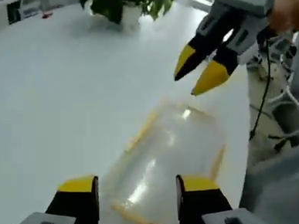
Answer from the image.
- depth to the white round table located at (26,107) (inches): 11
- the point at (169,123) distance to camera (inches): 12
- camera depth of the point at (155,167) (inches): 10
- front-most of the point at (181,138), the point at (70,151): point at (70,151)
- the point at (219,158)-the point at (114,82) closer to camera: point at (219,158)
